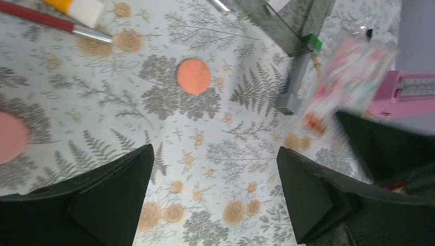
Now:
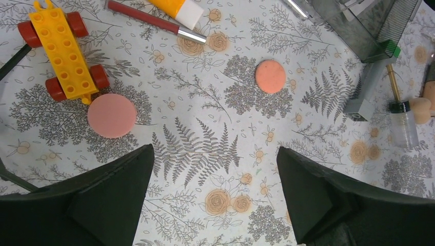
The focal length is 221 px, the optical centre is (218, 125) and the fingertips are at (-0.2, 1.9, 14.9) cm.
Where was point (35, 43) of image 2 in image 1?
out of view
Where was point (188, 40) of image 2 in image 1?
[89, 40]
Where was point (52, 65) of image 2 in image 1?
out of view
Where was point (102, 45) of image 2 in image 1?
out of view
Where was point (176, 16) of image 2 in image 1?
[69, 11]
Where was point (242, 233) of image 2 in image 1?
[177, 244]
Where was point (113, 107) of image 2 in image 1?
out of view
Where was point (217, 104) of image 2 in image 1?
[134, 111]
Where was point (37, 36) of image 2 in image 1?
out of view
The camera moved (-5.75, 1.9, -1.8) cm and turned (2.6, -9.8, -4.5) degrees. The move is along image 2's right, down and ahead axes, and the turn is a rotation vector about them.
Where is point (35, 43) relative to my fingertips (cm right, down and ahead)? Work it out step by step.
In image 1: out of view, so can't triangulate
Depth by eye ≈ 24.1 cm
Right of the camera ≈ -20.3 cm
Down from the camera ≈ -9.1 cm
From the fingertips = (right, down, depth) - fingertips = (-20.3, -9.1, 24.1) - (-0.2, 1.9, 14.9) = (-20.1, -11.0, 9.2) cm
Between the fingers? no
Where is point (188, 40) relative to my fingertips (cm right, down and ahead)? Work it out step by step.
In image 1: (89, 40)
Lens distortion: small
Corrected for the turn = (89, 40) rotated by (-2.6, 9.8, 4.5) degrees = (143, 50)
Parallax in x = 143 - 188 = -45 px
Pixels from centre = 143 - 218 = -75 px
Depth = (focal length · move right - pixels from centre · move ahead) / parallax = (221 · (-5.75) - (-75) · (-1.8)) / (-45) = (-1270.75 - 135) / (-45) = -1405.75 / (-45) = 31.2 cm
Right of the camera = (x - centre x) · depth / focal length = (188 - 218) · 31.2 / 221 = -4.2 cm
Down from the camera = (y - centre y) · depth / focal length = (40 - 125) · 31.2 / 221 = -12.0 cm
From the fingertips = (right, down, depth) - fingertips = (-4.2, -12.0, 31.2) - (-0.2, 1.9, 14.9) = (-4.0, -13.9, 16.3) cm
Between the fingers? no
